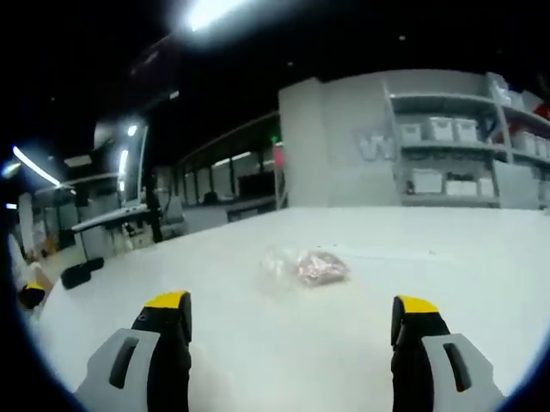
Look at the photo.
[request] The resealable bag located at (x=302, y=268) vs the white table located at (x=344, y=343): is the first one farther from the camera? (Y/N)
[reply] Y
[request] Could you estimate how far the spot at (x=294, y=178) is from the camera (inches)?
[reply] around 109.9 in
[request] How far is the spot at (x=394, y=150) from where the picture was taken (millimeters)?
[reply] around 2145 mm
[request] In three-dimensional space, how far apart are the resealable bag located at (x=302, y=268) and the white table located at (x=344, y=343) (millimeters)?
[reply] around 136 mm
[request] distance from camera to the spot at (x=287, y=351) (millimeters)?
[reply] around 122 mm
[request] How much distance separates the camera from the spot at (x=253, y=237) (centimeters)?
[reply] around 50.3 cm
